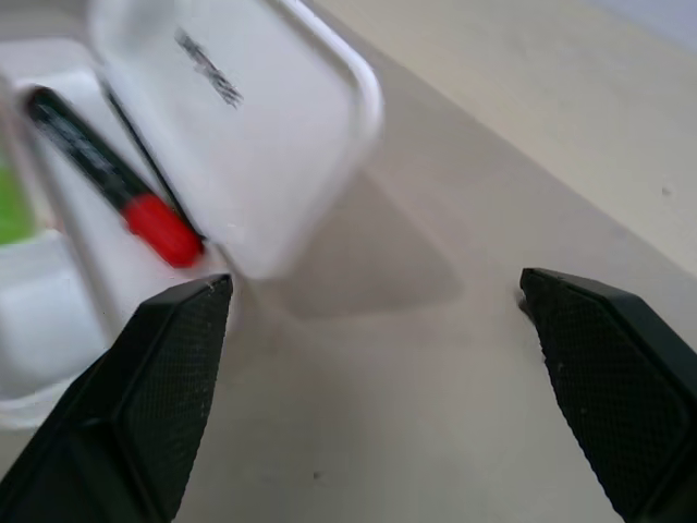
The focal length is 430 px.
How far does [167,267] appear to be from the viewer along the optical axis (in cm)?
18.6

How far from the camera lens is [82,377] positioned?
62mm

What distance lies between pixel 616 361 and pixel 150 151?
0.212 metres

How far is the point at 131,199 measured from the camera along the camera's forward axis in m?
0.182

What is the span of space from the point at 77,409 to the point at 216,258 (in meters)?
0.137

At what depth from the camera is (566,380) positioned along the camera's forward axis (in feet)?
0.274

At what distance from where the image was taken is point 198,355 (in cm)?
8.1

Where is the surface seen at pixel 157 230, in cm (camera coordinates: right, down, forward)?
(-7.7, -1.2, 17.6)

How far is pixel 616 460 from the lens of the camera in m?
0.068

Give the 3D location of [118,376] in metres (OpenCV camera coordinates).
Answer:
(-0.032, 0.016, 0.060)

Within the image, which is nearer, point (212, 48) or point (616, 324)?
point (616, 324)

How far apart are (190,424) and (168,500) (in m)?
0.012

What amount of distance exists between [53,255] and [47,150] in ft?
0.224

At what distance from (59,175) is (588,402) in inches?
9.24

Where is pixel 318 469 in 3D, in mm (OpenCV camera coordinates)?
(-7, 61, 125)

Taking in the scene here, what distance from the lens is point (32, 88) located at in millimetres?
213

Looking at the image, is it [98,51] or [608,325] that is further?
[98,51]

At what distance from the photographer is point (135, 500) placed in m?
0.061

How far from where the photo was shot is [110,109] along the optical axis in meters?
0.232

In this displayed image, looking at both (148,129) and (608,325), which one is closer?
(608,325)
